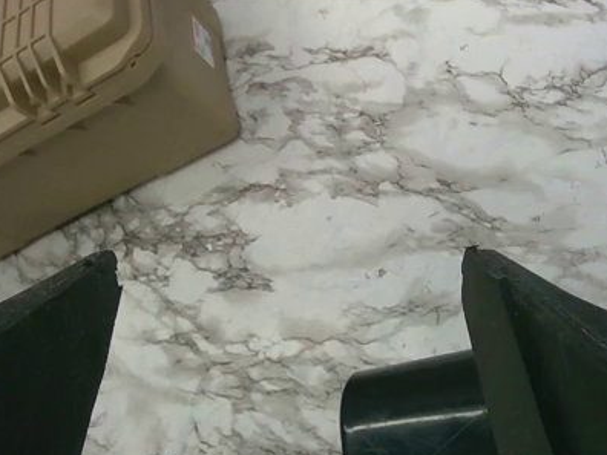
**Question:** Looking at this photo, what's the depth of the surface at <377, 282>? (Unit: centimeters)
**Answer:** Around 50.5 centimeters.

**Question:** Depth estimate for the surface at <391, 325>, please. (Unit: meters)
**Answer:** Around 0.487 meters.

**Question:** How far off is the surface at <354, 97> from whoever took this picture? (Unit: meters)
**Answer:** Around 0.584 meters.

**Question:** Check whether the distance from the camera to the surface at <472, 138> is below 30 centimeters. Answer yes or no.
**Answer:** No.

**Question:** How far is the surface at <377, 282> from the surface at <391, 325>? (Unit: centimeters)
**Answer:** Around 3.8 centimeters.

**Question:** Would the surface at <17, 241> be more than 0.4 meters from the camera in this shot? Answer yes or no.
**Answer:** Yes.

